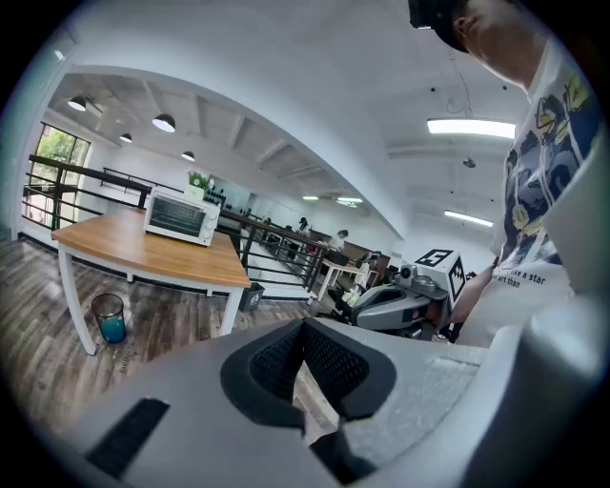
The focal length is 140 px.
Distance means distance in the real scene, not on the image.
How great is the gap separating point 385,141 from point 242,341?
12.524 feet

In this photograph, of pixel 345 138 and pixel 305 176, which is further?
pixel 305 176

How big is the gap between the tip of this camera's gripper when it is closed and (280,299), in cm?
222.4

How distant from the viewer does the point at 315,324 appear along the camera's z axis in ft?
0.308

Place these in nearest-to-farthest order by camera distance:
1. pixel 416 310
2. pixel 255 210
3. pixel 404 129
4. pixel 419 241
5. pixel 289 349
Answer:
pixel 289 349 → pixel 416 310 → pixel 404 129 → pixel 419 241 → pixel 255 210

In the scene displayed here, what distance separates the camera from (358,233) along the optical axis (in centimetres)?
505.1

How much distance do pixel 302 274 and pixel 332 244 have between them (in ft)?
4.137

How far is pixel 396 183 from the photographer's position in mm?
3133

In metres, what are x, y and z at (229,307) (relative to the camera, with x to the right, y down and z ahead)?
(-0.400, 0.340, 0.697)

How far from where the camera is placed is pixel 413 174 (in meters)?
2.879

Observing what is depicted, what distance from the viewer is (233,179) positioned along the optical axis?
17.135ft

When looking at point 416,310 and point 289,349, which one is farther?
point 416,310

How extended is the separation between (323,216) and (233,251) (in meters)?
5.321

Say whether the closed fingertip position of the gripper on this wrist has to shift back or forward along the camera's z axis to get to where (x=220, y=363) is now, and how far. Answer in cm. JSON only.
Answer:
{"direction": "back", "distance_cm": 6.1}

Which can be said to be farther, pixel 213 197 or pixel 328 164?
pixel 213 197

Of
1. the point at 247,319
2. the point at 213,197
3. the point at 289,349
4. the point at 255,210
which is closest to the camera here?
the point at 289,349

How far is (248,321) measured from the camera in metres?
1.408

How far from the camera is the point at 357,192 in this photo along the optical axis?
2.566 m

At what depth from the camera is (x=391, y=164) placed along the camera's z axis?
9.288 feet

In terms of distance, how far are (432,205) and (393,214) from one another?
1658 mm

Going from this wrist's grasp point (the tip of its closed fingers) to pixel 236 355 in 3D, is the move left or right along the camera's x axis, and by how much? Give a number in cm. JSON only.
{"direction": "left", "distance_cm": 4.0}

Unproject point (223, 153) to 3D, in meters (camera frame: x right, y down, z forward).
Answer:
(-3.100, -3.544, 4.663)

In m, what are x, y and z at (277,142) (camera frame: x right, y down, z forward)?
(-0.749, -3.030, 3.719)

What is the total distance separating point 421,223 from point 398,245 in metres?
1.031

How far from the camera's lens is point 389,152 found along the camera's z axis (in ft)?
8.741

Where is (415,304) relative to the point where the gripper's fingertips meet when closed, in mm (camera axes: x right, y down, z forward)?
(122, 17, 27)

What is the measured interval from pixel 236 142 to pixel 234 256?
548.0 centimetres
